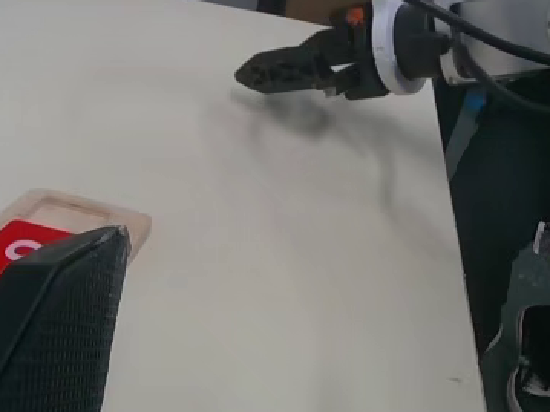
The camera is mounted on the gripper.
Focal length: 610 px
Input: In this picture, how far from the camera is pixel column 379, row 244 in meters?
Output: 0.284 metres.
Input: Give the depth of pixel column 48, row 331 relative to the camera. (in meters)
Output: 0.071 metres.
Input: What depth does the camera see pixel column 356, row 178 at in meters?
Output: 0.337 metres.
Input: the camera and pixel column 271, row 374 more than 0.46 metres apart?
Output: No.
Input: Along the viewing direction, how far away is pixel column 457, row 343 in meters?
Output: 0.232 metres.
Input: Which has the lower depth value, pixel column 195, row 261 or pixel column 229, row 337?
Output: Pixel column 229, row 337.
Input: Please compute the straight-line distance between pixel column 195, row 261 and pixel column 229, row 337. (in meters)
Output: 0.046 metres.
Input: What distance is there between pixel column 356, row 178 and pixel column 271, row 374 in meters?
Output: 0.159 metres.
